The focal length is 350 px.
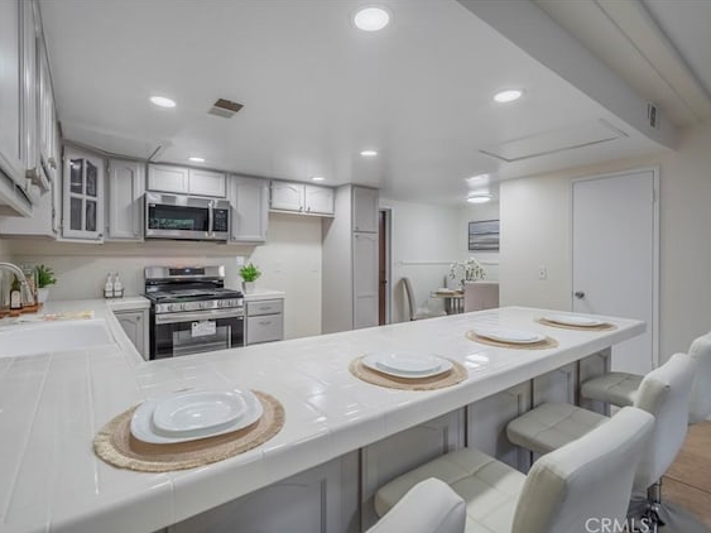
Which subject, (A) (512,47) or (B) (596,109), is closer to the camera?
(A) (512,47)

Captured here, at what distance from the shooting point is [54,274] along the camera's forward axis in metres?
3.08

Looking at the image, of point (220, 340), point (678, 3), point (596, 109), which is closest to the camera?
point (678, 3)

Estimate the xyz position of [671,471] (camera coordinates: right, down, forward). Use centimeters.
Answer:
(193, 126, 228)

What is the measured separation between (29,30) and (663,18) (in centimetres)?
267

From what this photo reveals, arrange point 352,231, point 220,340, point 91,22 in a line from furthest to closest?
point 352,231 > point 220,340 > point 91,22

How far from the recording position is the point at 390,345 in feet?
5.10

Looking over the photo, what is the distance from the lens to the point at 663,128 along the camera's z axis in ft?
9.59

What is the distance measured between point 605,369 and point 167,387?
2.62m

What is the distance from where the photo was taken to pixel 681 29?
1905 mm

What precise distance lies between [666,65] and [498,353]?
2118mm

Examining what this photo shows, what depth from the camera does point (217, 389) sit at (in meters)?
0.96

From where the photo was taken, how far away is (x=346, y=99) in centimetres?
204

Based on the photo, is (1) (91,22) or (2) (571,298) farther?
(2) (571,298)

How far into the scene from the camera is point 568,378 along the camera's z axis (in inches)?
81.5

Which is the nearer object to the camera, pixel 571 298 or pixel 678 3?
pixel 678 3

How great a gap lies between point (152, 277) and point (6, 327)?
1.79 m

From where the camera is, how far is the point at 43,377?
3.33 feet

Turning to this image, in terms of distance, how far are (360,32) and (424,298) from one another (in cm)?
523

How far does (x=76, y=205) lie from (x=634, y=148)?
4.57 m

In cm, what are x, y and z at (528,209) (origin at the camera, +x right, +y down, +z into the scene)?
(192, -64, 406)

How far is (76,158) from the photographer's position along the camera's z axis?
8.95 feet

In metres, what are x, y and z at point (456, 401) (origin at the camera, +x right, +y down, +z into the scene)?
(0.29, 0.39, 1.05)
